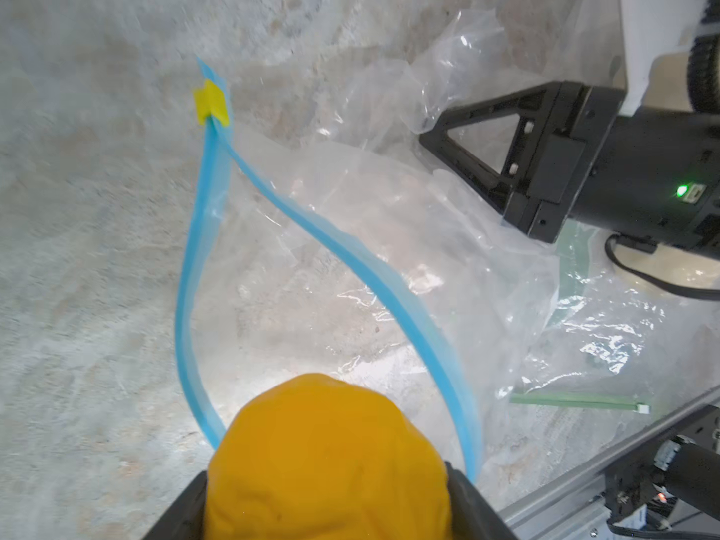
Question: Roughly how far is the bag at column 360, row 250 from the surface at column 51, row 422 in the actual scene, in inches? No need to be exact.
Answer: 8 inches.

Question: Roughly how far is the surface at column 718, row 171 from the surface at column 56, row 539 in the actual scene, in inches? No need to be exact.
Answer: 15 inches.

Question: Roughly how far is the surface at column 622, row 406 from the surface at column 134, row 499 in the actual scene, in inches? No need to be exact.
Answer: 19 inches.

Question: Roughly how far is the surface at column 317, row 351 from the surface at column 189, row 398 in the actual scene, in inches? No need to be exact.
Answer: 3 inches.

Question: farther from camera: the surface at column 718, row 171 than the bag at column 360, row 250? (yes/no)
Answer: No.

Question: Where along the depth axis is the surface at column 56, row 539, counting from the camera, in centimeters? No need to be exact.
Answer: 17 centimeters.

